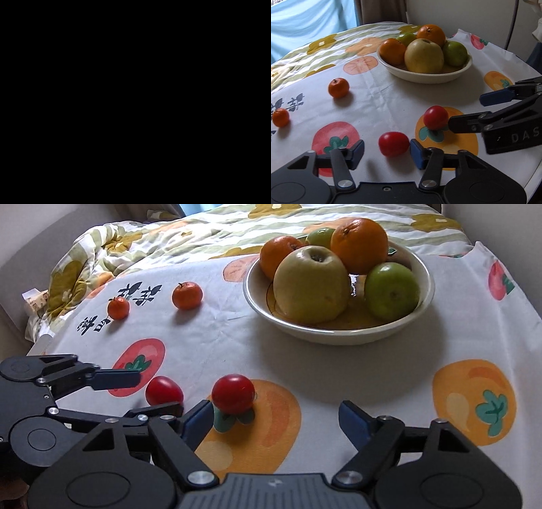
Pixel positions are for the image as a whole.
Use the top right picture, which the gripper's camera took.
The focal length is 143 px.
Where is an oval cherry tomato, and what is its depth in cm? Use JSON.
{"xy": [394, 144], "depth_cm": 14.8}
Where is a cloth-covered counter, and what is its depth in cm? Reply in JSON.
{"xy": [382, 100], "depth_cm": 23.1}
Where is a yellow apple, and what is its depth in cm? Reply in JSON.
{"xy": [424, 56], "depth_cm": 21.6}
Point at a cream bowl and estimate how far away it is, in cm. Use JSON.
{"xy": [427, 76], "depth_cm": 20.7}
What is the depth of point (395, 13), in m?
1.29
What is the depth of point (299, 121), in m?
0.22
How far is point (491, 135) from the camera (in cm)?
7.9
